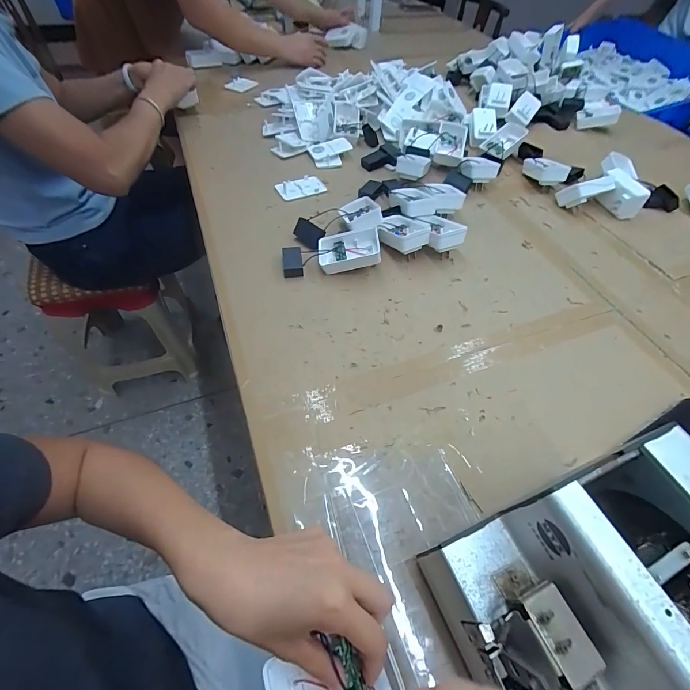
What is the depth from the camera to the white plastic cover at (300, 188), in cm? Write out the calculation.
Edge pixels: (278, 194), (322, 182)
Real size across the line of sight: about 8.4 cm
Size in pixels = sqrt((322 - 278)^2 + (194 - 182)^2) = 46 px
Focal length: about 350 px
Depth = focal length * real size / size in pixels = 350 * 8.4 / 46 = 63.9 cm
